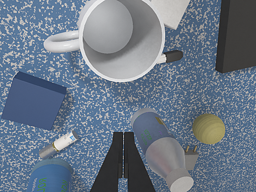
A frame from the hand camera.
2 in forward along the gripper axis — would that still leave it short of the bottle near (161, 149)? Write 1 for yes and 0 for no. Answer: 1
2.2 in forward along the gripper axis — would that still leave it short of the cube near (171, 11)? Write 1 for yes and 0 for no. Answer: 1
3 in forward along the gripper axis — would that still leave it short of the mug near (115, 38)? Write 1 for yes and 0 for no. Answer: 1
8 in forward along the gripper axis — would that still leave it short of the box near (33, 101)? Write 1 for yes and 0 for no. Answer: 0
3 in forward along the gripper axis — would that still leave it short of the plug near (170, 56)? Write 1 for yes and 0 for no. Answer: 1
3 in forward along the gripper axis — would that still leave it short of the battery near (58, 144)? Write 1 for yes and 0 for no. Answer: 1
